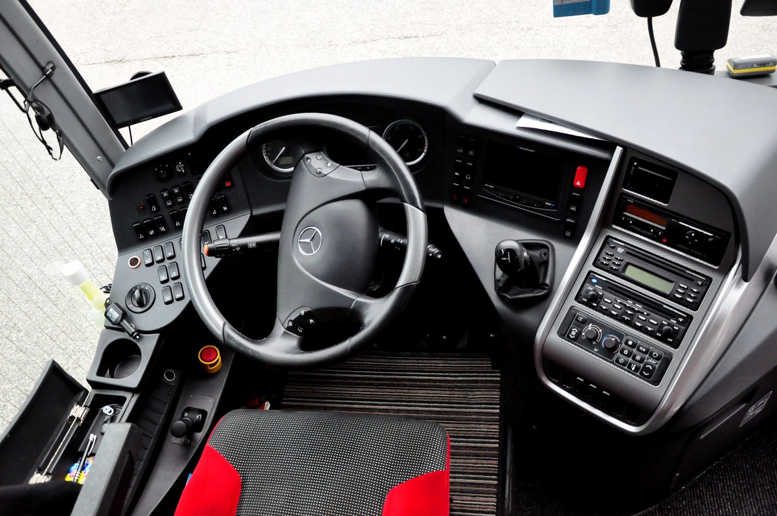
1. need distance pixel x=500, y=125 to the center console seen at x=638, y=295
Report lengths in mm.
My estimate is 340 millimetres.
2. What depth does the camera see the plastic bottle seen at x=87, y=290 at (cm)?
145 centimetres, roughly.
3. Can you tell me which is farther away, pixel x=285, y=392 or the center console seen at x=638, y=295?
Pixel x=285, y=392 is the farther one.
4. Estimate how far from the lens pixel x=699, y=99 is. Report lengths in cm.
About 117 centimetres.
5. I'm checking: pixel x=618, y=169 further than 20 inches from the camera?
yes
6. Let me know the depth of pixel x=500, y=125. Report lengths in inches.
Roughly 49 inches from the viewpoint.
